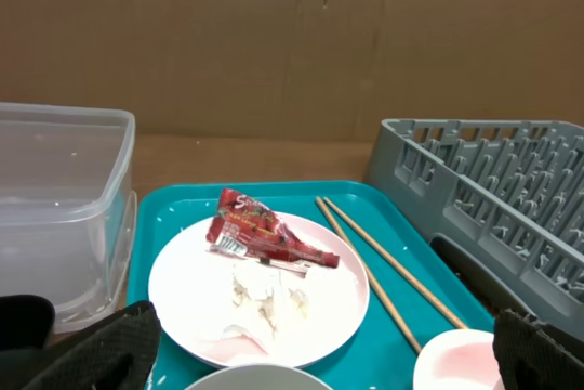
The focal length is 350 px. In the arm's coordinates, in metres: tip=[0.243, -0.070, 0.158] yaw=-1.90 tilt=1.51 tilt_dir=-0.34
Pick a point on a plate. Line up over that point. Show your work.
Plate: pixel (189, 287)
Going straight down, the gripper lands: below the picture
Gap right in the picture: about -0.086 m
Gap up in the picture: about 0.147 m
Picture right, in the arm's axes = (cos(yaw), sin(yaw)) = (cos(-1.90), sin(-1.90)) = (-0.323, -0.946)
Picture up, in the arm's axes = (-sin(yaw), cos(yaw)) = (0.946, -0.323)
Move = gap right * picture right + gap up * picture up = -0.086 * (-0.323, -0.946) + 0.147 * (0.946, -0.323) = (0.167, 0.034) m
New position = tip + move = (0.243, -0.070) + (0.167, 0.034) = (0.410, -0.036) m
Length of the move = sqrt(0.167^2 + 0.034^2) = 0.170 m
Lined up before moving (within 0.02 m)? 0.170 >= 0.02, so no
